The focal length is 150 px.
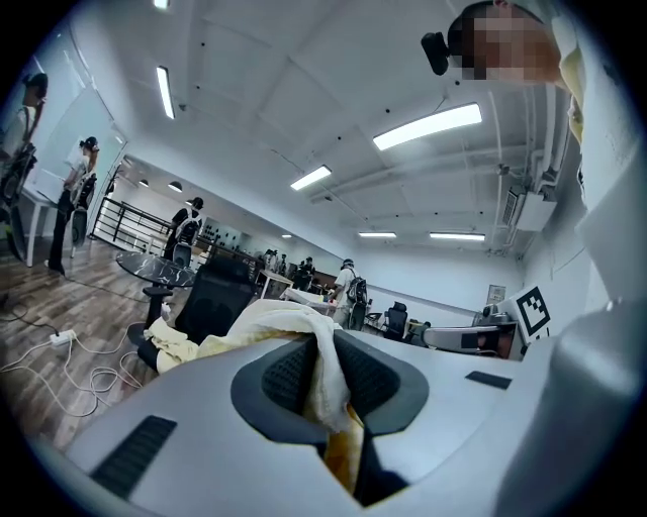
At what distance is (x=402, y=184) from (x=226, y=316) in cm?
439.2

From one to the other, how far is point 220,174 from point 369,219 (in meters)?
5.404

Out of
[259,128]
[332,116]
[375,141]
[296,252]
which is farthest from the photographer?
[296,252]

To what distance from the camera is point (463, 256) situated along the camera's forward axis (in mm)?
4315

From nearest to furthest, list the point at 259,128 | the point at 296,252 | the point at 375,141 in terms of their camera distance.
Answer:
the point at 375,141 → the point at 259,128 → the point at 296,252

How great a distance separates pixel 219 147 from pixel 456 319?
937.3 cm

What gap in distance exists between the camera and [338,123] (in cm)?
265.3

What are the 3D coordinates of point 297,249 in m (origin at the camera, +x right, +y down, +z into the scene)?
(-1.243, -0.316, 7.325)

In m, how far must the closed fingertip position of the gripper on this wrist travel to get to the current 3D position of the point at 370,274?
7.446

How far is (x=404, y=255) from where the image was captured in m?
6.132

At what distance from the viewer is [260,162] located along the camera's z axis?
4422mm

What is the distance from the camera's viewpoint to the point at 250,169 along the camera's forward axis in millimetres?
4293

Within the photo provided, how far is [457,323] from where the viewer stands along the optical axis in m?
3.895

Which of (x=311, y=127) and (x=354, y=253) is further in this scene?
(x=354, y=253)

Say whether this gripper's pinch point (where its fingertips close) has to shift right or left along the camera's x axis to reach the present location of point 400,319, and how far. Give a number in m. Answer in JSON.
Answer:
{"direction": "right", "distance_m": 1.854}

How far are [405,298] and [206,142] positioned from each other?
347.69 inches

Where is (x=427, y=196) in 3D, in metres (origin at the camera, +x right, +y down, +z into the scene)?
(2.740, -1.592, 3.445)

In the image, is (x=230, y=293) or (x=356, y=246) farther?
(x=356, y=246)

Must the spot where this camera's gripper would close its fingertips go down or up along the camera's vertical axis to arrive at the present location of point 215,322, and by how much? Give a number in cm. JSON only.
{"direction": "down", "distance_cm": 50.3}

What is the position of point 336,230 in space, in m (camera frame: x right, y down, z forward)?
(0.585, -1.187, 6.961)

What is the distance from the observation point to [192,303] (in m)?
1.003

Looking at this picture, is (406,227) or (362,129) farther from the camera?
(406,227)

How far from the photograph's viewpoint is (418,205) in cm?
390.9

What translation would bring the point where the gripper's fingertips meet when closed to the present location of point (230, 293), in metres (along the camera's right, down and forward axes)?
(-0.865, 0.291, 1.167)

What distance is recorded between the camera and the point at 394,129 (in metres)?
1.514

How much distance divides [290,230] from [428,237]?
514.3 centimetres

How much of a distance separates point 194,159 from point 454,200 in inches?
283.88
